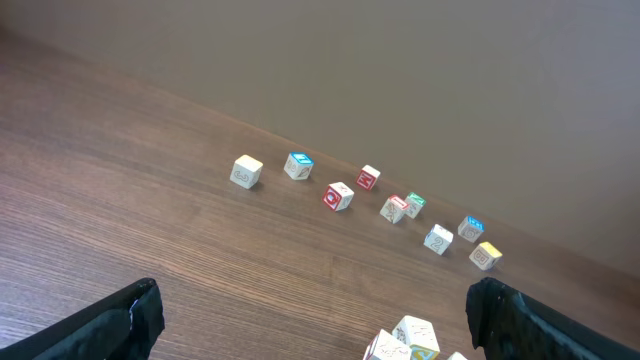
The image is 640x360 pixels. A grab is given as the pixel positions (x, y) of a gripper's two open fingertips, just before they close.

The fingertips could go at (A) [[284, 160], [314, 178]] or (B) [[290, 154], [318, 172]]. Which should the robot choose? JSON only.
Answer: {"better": "A", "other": "misses"}

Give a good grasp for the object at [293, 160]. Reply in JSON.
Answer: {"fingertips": [[279, 163], [314, 177]]}

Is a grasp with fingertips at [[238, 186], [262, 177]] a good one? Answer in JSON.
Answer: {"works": true}

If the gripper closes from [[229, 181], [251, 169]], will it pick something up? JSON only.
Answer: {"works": true}

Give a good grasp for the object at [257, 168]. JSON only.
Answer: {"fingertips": [[221, 170], [264, 188]]}

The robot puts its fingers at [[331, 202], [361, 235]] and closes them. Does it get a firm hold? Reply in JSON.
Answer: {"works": false, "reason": "finger_hits_object"}

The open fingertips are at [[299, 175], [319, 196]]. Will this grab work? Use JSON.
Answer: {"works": false, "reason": "finger_hits_object"}

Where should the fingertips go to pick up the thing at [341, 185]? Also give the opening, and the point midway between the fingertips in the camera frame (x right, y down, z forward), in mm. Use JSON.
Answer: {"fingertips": [[319, 187], [349, 216]], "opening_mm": 69, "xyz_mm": [18, 30, 478]}

